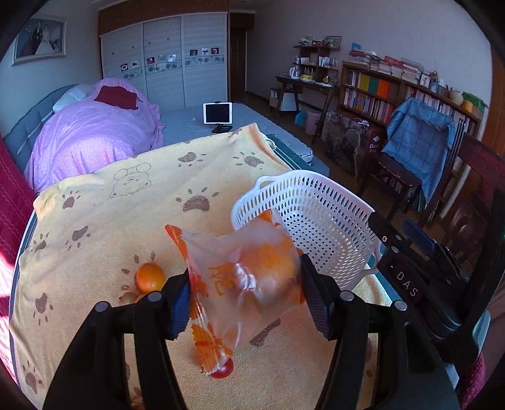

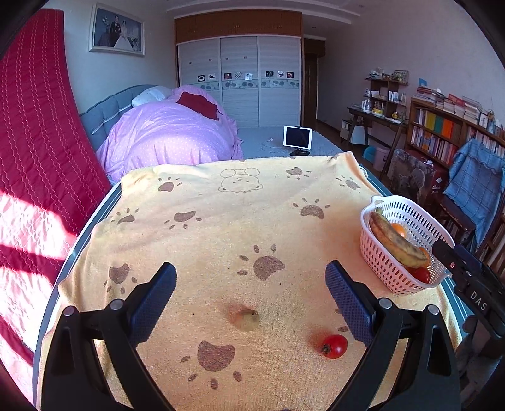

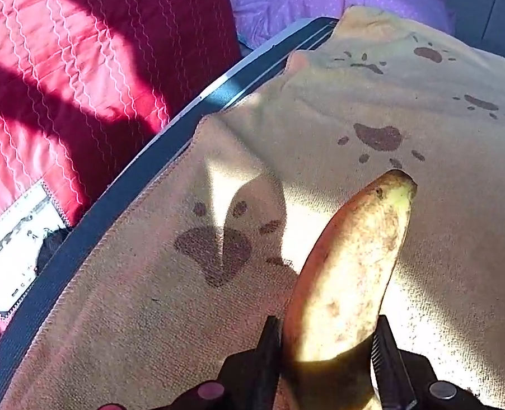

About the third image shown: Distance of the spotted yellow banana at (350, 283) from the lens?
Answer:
The range from the camera to the spotted yellow banana at (350, 283) is 3.9 inches.
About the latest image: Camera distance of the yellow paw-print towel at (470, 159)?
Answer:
The camera sees the yellow paw-print towel at (470, 159) at a depth of 9.8 inches.
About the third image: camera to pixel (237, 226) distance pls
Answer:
From where the picture was taken, pixel (237, 226) is about 8.1 inches away.
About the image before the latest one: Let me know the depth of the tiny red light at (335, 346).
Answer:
The camera sees the tiny red light at (335, 346) at a depth of 6.0 inches.
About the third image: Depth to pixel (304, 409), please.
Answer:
The z-distance from the camera to pixel (304, 409) is 3.8 inches.
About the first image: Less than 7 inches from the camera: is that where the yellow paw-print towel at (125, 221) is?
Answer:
no
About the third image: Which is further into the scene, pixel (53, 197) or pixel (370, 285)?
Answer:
Measured from the camera, the farther of pixel (53, 197) and pixel (370, 285) is pixel (53, 197).
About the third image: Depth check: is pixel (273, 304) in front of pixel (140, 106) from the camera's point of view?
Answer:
yes
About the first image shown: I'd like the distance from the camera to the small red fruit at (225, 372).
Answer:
Looking through the camera, the small red fruit at (225, 372) is about 5.4 inches away.
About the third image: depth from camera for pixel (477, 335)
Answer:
Pixel (477, 335) lies at roughly 5.9 inches from the camera.
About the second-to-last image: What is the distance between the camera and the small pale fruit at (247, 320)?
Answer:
The small pale fruit at (247, 320) lies at roughly 7.3 inches from the camera.
